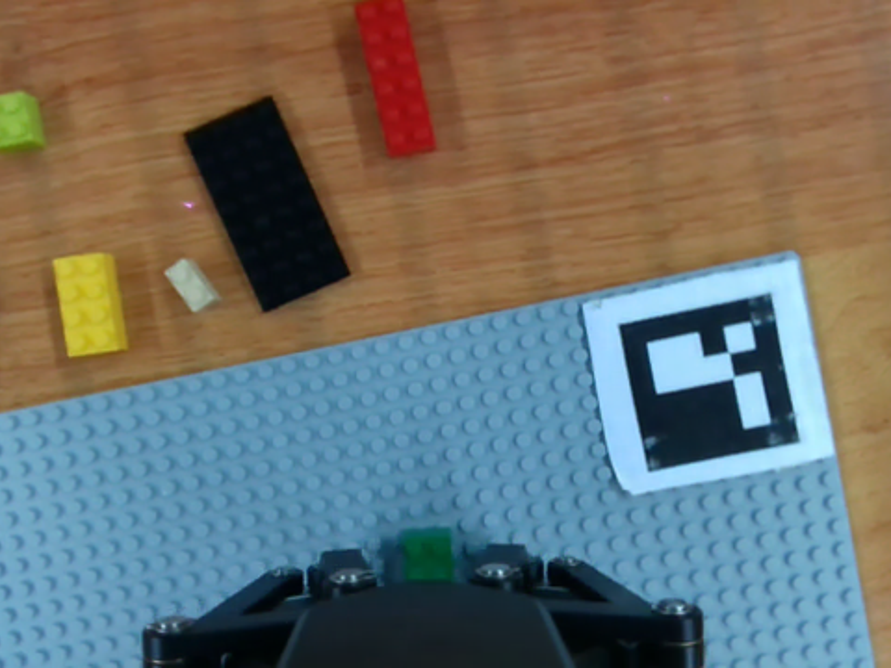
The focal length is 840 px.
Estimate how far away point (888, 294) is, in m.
0.276
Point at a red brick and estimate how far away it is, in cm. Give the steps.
Position in the image: (392, 75)
Edges: (371, 82), (418, 71)
Size in pixels = sqrt((418 - 371)**2 + (82 - 71)**2) = 48 px
True size ~ 1.5 cm
Depth = focal length * true size / size in pixels = 840 * 1.5 / 48 = 26.2 cm
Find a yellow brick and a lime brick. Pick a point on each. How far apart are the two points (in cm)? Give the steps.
Yellow brick: at (88, 305), depth ~ 27.2 cm
Lime brick: at (10, 121), depth ~ 27.0 cm
Offset in the image plane ~ 6.3 cm
Depth offset = 27.2 - 27.0 = 0.2 cm
Distance = sqrt(offset in the image plane**2 + depth offset**2) = sqrt(6.3**2 + 0.2**2) = 6.3 cm
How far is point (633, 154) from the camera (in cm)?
27.6
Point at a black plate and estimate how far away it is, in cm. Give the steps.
Position in the image: (268, 201)
Edges: (226, 114), (307, 293)
Size in pixels = sqrt((307 - 226)**2 + (293 - 114)**2) = 196 px
True size ~ 6.4 cm
Depth = focal length * true size / size in pixels = 840 * 6.4 / 196 = 27.4 cm
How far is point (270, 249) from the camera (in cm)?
27.5
